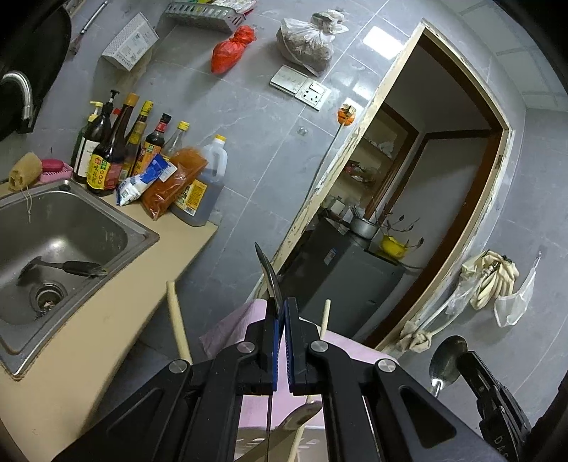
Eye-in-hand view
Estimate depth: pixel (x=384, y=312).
Looks like 121.3 cm.
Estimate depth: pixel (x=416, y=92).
Looks like 125.5 cm.
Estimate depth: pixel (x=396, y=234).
Looks like 150.7 cm.
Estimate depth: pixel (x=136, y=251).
Looks like 34.4 cm.
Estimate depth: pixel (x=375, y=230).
Looks like 140.1 cm.
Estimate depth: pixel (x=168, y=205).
Looks like 50.6 cm.
